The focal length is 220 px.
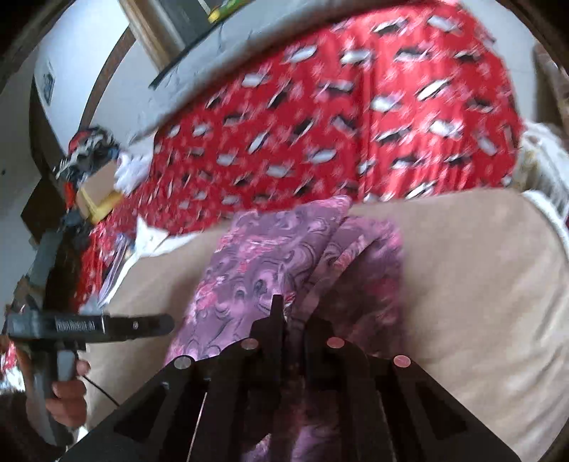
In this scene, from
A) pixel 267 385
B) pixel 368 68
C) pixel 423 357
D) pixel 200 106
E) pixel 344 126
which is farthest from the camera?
pixel 200 106

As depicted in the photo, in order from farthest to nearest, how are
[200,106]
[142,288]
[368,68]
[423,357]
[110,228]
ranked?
1. [110,228]
2. [142,288]
3. [200,106]
4. [368,68]
5. [423,357]

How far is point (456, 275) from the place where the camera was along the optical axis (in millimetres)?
156

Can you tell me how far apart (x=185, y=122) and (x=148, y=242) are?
483 millimetres

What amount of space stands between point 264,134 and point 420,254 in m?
0.291

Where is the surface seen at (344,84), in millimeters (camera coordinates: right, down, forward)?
(77, -216, 235)

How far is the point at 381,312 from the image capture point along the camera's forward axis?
0.517 feet

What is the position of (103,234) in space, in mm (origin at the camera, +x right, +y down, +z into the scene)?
(-893, -42, 770)

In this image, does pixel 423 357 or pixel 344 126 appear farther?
pixel 344 126

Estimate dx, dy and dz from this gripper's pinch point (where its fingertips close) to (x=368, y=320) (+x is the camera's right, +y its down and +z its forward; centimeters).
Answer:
(6.0, 2.4, 2.4)

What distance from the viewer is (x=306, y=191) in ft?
1.264

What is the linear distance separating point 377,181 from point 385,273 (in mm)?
198

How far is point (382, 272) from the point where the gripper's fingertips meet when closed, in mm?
97

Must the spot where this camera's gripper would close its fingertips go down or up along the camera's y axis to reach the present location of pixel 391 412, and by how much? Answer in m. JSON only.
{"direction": "down", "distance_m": 0.023}

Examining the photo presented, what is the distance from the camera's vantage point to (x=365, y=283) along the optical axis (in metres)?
0.173

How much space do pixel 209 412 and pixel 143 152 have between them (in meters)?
1.058

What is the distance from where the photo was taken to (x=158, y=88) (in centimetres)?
28.6

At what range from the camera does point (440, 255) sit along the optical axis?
180 mm

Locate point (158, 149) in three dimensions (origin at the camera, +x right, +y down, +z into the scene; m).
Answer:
(-0.310, -0.222, 0.416)

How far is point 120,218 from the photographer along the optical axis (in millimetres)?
743

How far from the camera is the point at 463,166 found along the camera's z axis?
24.1cm

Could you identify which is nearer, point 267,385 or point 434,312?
point 267,385

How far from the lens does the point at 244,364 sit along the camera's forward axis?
0.066 meters

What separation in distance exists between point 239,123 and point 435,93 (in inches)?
12.31

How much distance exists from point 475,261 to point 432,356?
10.2cm

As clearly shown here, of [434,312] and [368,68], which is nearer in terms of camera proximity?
[434,312]

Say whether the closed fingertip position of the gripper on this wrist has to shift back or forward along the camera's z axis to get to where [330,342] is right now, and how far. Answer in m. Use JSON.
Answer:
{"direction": "back", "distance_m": 0.052}
